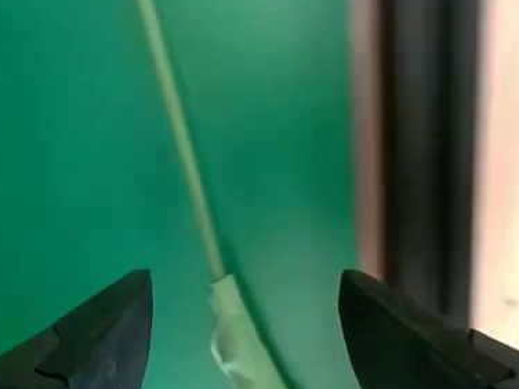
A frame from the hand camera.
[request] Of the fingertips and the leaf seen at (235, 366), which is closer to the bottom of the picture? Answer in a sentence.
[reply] The leaf seen at (235, 366) is closer to the bottom edge than the fingertips.
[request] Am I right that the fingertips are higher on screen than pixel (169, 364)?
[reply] Yes.
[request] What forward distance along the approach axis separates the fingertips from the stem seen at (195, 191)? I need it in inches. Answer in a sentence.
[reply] Along the gripper's pointing direction, the stem seen at (195, 191) lies ahead of the fingertips by 1.4 in.
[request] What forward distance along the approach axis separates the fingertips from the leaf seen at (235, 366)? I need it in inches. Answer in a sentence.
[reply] Along the gripper's pointing direction, the leaf seen at (235, 366) lies ahead of the fingertips by 1.0 in.
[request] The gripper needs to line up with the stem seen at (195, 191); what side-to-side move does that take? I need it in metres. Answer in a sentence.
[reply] Centering the tool tip on the stem seen at (195, 191) calls for a sideways translation of 0.014 m left.
